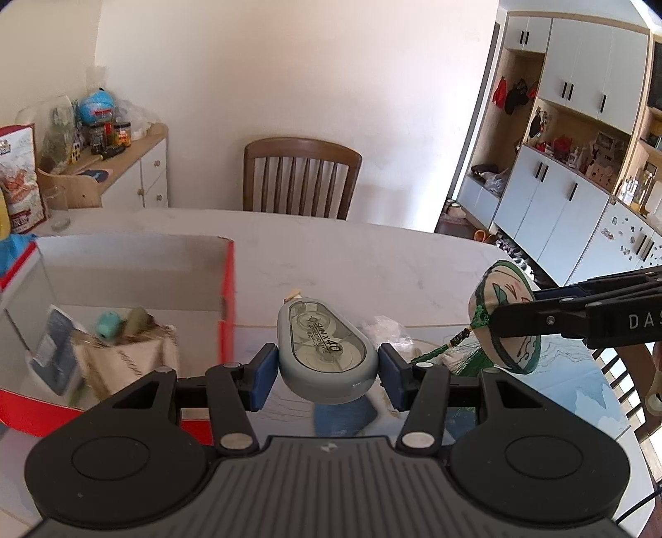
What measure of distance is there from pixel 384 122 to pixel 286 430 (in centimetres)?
120.1

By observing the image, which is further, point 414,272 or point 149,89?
point 149,89

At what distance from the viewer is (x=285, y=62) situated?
3.047 feet

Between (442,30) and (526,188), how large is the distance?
5.548ft

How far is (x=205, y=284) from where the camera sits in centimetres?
34.7

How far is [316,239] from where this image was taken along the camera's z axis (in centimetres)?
56.3

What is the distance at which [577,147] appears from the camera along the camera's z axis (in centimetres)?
176.9

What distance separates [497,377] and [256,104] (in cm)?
118.8

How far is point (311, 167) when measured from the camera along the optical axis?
1161mm

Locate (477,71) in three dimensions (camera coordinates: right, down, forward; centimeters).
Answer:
(66.1, -89.8, 102.9)

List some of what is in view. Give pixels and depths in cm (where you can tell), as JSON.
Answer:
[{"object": "teal spool", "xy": [109, 325], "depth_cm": 29.5}, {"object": "grey correction tape dispenser", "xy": [327, 352], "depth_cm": 13.6}, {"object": "red box", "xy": [226, 289], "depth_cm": 26.0}, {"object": "wooden chair", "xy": [301, 147], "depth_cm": 107.9}, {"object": "glass", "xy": [56, 207]}]

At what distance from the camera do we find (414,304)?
46.5 cm

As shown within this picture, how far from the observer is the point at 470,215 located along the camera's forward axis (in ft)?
9.36

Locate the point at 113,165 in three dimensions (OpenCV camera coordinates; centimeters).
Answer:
(-59.5, -30.6, 66.9)

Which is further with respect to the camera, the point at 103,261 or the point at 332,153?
the point at 332,153

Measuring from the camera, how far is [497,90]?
2.31 m

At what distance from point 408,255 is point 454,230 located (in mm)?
2357

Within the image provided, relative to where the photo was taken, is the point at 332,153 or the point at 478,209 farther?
the point at 478,209
